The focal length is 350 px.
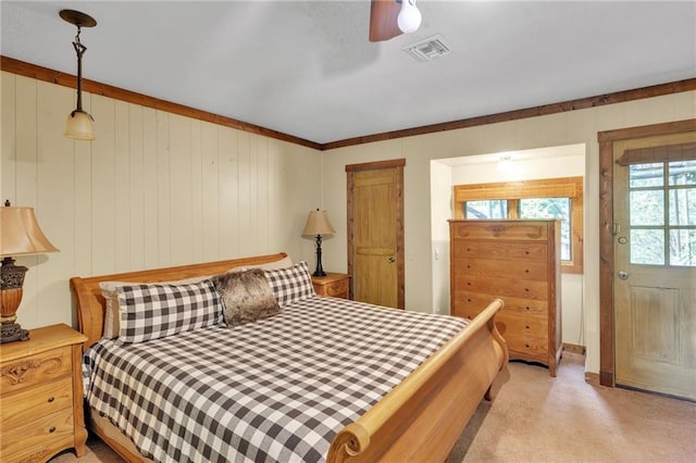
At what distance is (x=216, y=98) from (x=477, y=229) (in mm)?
2712

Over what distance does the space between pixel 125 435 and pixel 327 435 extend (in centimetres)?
136

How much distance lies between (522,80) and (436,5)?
1.29 meters

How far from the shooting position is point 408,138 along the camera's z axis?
400 centimetres

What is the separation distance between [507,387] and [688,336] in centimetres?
140

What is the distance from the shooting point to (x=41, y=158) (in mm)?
2355

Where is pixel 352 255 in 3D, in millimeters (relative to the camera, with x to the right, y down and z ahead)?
(63, 315, 4492)

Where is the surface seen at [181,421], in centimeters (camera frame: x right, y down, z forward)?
(-75, 85, 156)

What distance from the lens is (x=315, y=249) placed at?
463cm

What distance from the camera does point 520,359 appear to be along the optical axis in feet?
11.0

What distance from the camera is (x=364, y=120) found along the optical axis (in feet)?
11.8

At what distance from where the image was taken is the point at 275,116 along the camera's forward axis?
3.46 metres

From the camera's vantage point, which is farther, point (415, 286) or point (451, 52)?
point (415, 286)

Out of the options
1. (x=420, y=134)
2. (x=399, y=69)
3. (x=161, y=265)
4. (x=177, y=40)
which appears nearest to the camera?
(x=177, y=40)

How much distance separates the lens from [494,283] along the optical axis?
11.3 ft

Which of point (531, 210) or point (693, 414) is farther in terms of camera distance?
point (531, 210)

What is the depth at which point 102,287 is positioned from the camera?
8.00 feet

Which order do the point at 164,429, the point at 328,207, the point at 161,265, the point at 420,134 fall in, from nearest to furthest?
the point at 164,429, the point at 161,265, the point at 420,134, the point at 328,207

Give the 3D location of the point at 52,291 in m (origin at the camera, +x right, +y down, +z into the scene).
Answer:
(-2.04, 0.42, 2.41)

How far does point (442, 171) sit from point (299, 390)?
321cm

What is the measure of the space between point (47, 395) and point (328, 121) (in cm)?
305

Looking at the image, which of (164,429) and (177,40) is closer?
(164,429)

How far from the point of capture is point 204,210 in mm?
3303
